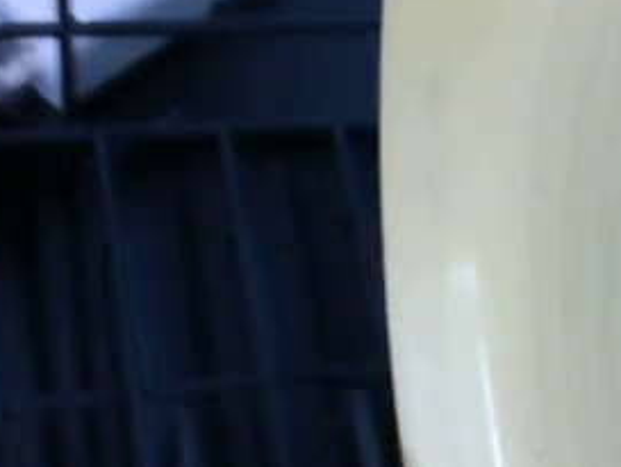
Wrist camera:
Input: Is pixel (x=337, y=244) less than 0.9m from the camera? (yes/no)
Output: Yes.
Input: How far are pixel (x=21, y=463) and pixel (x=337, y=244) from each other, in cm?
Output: 9.5
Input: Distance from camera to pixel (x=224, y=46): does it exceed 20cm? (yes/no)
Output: Yes.
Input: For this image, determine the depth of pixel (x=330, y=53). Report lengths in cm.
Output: 39.1
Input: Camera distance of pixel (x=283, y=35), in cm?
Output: 39.1
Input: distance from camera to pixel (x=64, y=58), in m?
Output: 0.360
